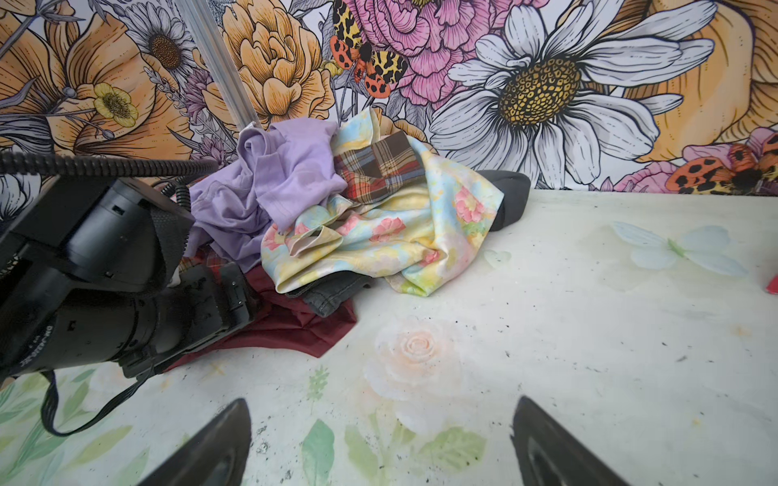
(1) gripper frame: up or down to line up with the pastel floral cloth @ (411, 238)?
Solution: Down.
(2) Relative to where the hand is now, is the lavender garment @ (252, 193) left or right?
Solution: Left.
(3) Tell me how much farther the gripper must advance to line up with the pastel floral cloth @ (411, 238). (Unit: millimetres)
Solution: 257 millimetres.
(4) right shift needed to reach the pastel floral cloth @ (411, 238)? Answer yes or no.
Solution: Yes.
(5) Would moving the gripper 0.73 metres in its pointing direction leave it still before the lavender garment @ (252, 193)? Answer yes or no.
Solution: No.
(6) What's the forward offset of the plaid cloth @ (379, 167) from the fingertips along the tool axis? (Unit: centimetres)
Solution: 35.2 centimetres.
